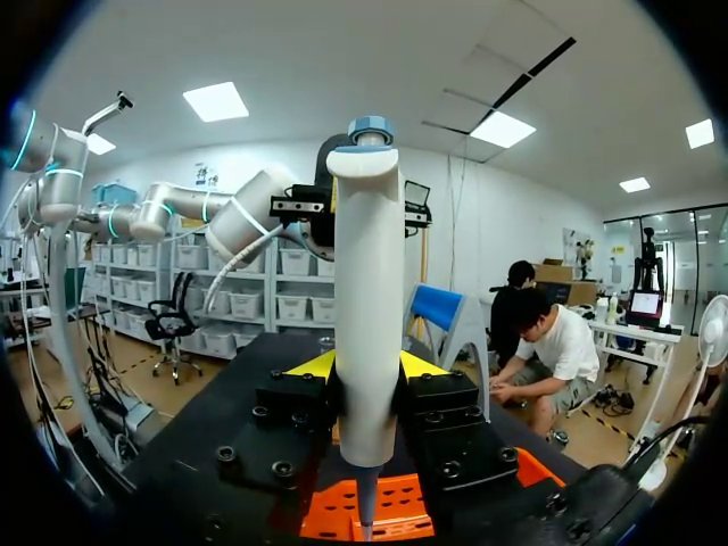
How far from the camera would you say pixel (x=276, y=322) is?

2.08 m

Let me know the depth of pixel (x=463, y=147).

2.65 m

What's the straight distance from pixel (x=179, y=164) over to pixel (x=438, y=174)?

3.61 m

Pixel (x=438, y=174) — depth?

2.87 m

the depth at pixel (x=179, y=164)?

2.36 m

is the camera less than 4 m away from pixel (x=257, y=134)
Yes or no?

Yes

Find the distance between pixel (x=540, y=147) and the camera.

2.17 m

